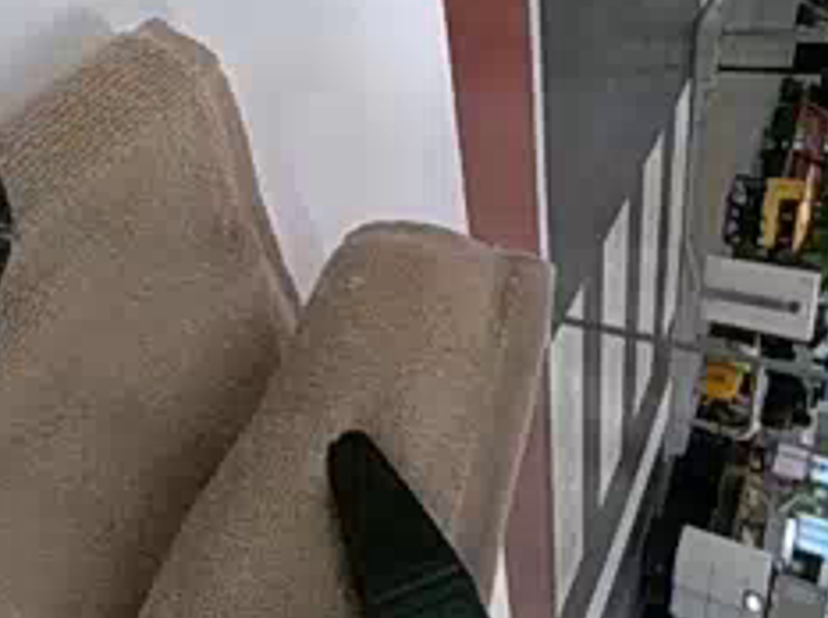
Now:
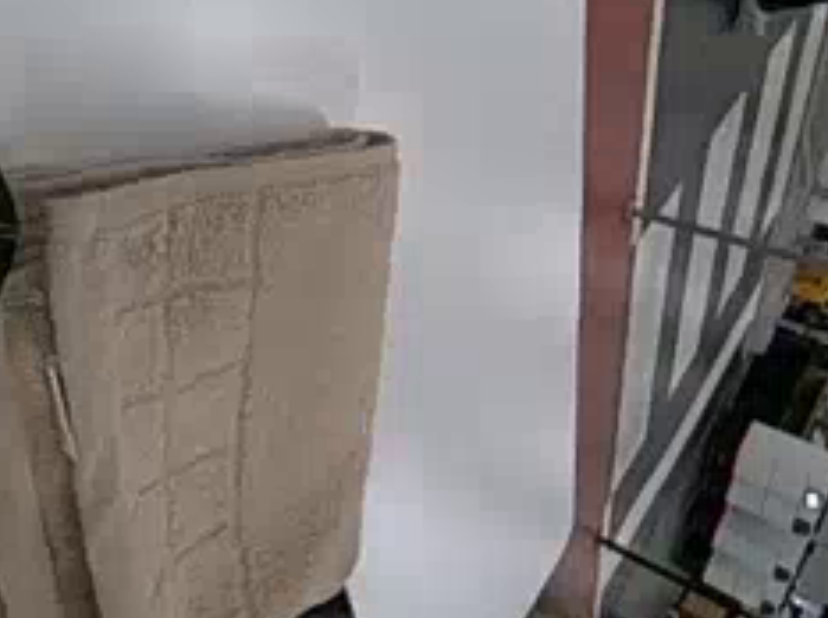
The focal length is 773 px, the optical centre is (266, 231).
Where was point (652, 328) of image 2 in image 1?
[574, 437]
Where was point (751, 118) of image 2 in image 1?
[637, 225]
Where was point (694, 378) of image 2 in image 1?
[621, 485]
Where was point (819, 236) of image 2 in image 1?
[715, 334]
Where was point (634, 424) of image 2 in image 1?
[570, 538]
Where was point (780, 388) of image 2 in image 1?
[704, 489]
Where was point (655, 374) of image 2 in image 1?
[584, 484]
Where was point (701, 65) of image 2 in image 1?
[585, 175]
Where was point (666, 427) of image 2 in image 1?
[601, 539]
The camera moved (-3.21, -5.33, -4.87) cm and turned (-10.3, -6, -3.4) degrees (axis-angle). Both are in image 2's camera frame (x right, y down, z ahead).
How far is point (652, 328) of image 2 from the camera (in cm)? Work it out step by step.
Same point in image 1: (574, 437)
Lens distortion: small
Without the rotation = (574, 437) rotated by (10.3, 6, 3.4) degrees = (651, 320)
Parallax in y = 320 − 328 = -8 px, too small to triangulate
Estimated depth ≈ 446.5 cm
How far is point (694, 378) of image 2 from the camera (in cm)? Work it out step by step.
Same point in image 1: (621, 485)
Lens distortion: small
Without the rotation = (621, 485) rotated by (10.3, 6, 3.4) degrees = (693, 370)
Parallax in y = 370 − 378 = -8 px, too small to triangulate
Estimated depth ≈ 592.9 cm
